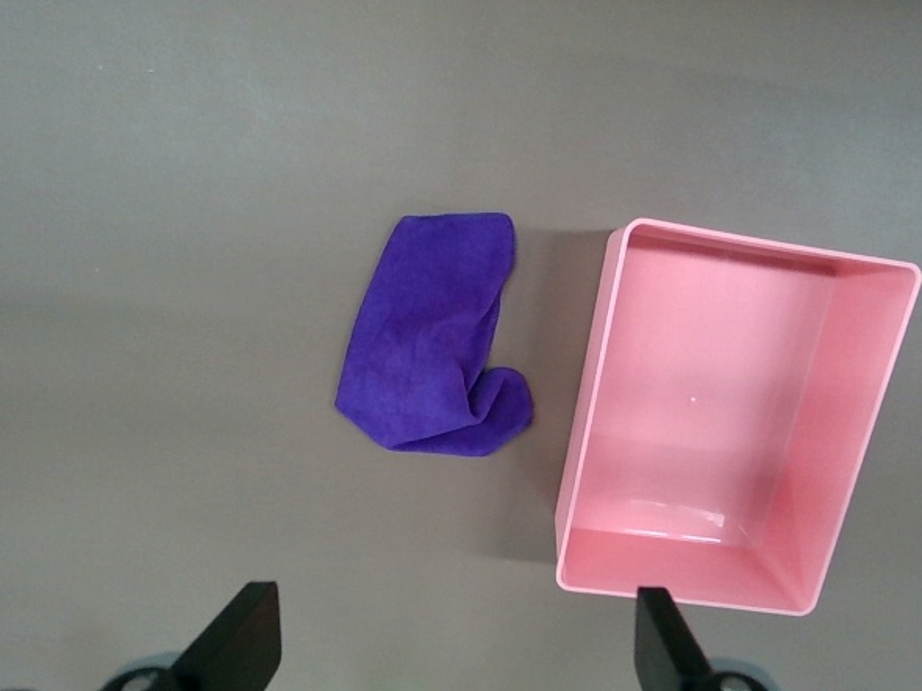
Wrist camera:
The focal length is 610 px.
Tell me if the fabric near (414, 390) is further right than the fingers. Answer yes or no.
no

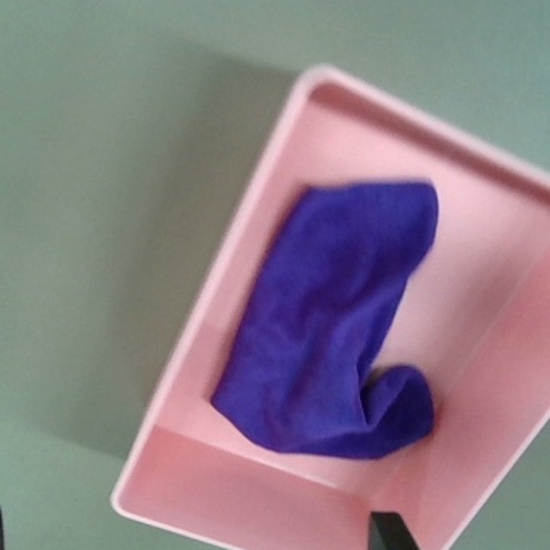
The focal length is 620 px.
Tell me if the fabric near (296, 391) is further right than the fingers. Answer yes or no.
yes

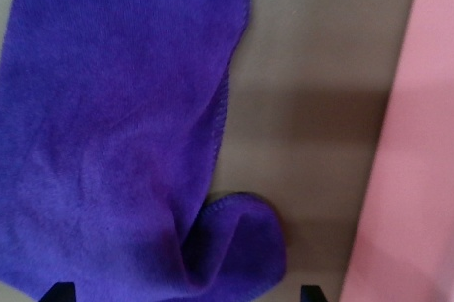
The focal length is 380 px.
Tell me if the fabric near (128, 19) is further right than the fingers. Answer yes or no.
no

